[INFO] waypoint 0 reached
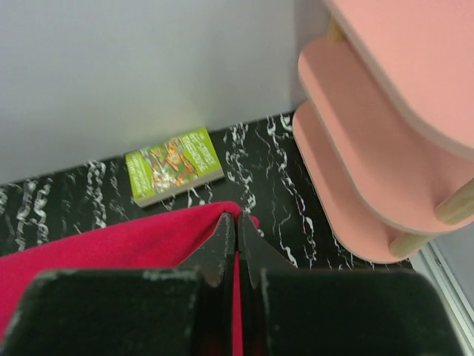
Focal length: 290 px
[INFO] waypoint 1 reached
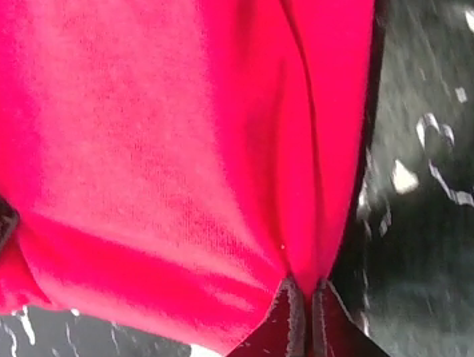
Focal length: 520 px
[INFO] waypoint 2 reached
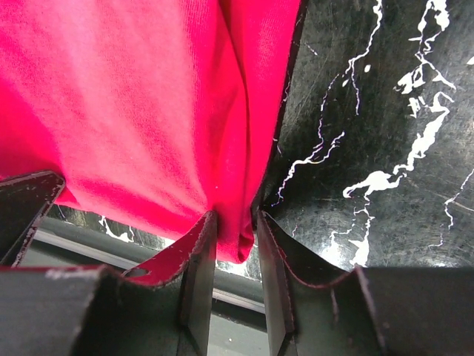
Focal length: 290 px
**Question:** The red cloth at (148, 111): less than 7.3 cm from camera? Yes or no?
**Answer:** no

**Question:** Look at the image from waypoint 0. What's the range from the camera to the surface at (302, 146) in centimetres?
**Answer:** 62.8 cm from the camera.

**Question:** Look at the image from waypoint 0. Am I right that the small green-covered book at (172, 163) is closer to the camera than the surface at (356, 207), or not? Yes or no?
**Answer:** no

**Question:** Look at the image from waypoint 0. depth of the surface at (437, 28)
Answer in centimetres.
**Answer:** The camera is 28.9 cm from the surface at (437, 28).

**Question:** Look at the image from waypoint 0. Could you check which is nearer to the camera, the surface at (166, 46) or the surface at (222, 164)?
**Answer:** Closer: the surface at (166, 46)

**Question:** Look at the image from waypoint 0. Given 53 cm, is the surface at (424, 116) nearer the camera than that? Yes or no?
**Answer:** yes

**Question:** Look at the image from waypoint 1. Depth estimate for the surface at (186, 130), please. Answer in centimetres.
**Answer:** About 14.0 cm.

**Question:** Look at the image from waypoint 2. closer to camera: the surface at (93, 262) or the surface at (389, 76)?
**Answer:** The surface at (389, 76) is nearer the lens.

